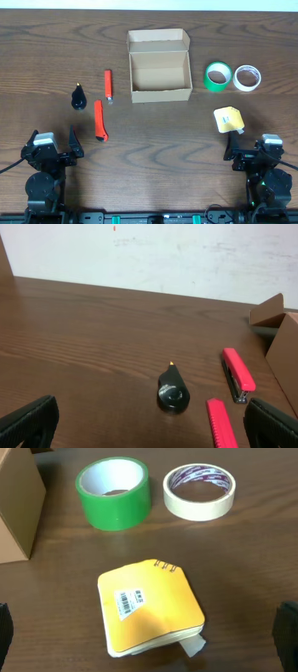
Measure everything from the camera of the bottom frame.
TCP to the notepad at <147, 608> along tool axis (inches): 4.3
